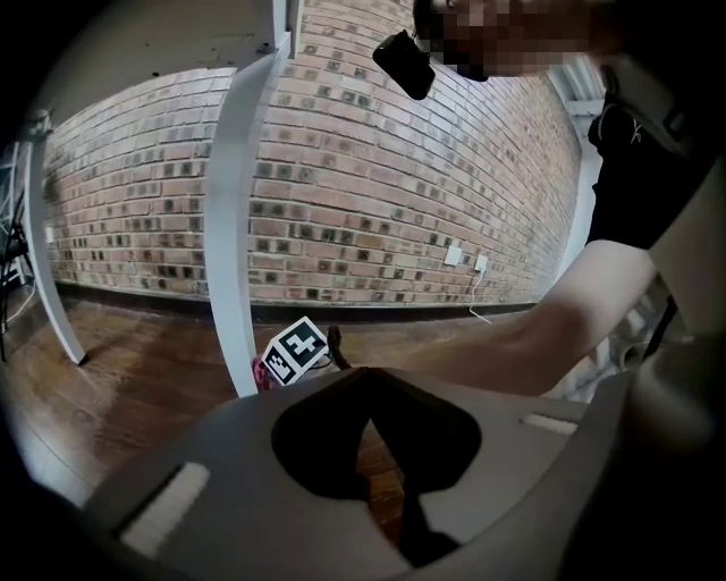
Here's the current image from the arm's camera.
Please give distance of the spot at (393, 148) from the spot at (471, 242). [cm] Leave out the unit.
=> 61.0
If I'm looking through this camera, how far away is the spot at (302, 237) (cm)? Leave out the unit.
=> 56.3
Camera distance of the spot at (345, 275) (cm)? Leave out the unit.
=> 67.3
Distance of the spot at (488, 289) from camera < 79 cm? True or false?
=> False.
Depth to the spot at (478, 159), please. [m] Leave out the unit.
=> 0.631
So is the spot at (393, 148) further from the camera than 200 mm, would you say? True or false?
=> True.
